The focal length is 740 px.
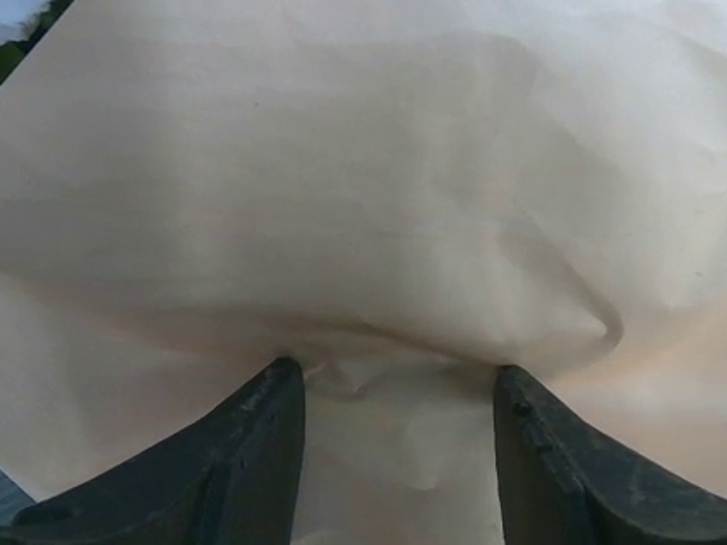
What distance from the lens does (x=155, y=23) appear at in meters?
0.12

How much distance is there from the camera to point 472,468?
6.35 inches

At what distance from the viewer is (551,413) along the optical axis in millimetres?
110

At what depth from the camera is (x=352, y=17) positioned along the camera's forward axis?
5.19 inches

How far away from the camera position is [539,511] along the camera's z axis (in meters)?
0.09

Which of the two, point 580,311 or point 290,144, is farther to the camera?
point 580,311

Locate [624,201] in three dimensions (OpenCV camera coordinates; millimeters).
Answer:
(54, -15, 149)

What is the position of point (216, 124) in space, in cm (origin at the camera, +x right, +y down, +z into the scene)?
(-2.5, -2.5, 12.9)

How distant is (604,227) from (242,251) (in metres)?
0.07

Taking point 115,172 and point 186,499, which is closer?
point 186,499

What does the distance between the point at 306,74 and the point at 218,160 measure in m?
0.02

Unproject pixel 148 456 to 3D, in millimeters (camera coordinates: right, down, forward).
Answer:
(-28, 24, 97)

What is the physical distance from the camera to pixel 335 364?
157 millimetres

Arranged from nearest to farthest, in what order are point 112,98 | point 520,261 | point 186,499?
point 186,499
point 112,98
point 520,261

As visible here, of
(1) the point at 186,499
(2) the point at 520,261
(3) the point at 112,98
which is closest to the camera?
(1) the point at 186,499

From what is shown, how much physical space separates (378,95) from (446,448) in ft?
0.25

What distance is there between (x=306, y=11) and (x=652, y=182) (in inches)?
3.04

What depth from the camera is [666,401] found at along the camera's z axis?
17.0 cm

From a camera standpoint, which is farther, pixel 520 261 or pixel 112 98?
pixel 520 261

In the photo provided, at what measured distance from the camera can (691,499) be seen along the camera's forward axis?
0.252 ft

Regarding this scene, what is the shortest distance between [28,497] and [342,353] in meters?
0.07

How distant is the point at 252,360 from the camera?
6.00 inches
